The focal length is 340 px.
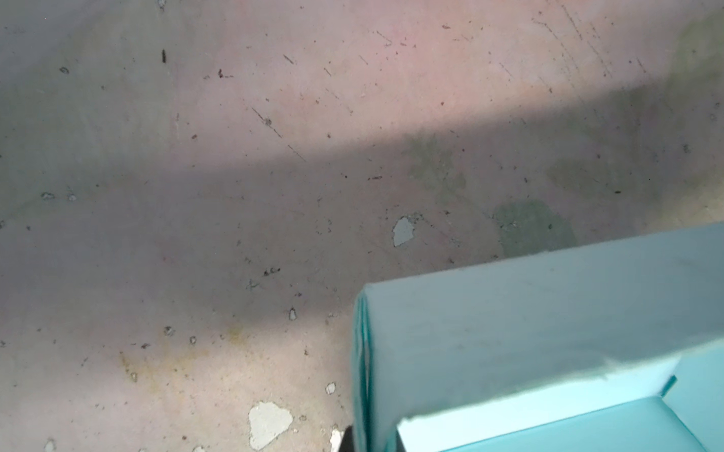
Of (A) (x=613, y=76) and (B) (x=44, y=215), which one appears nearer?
(B) (x=44, y=215)

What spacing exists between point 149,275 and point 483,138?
0.16m

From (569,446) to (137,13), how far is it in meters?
0.25

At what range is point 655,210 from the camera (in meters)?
0.17

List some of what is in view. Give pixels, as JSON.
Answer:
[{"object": "box", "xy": [579, 331]}]

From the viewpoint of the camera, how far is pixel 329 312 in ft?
0.50

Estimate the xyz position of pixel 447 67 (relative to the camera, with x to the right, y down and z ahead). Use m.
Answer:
(0.039, -0.067, 0.158)

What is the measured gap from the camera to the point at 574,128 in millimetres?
163

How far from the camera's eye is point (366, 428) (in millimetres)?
77

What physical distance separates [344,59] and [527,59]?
0.09 meters

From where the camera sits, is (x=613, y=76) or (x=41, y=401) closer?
(x=41, y=401)

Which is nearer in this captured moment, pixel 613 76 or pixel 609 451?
pixel 609 451

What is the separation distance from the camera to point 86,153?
0.15m

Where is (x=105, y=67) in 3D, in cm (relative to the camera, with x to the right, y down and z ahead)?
(-10.6, -6.1, 14.7)

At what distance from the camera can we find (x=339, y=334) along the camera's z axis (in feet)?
0.50

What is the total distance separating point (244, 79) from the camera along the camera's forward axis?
0.15m

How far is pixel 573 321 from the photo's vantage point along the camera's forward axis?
2.93 inches

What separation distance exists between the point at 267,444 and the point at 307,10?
180 millimetres
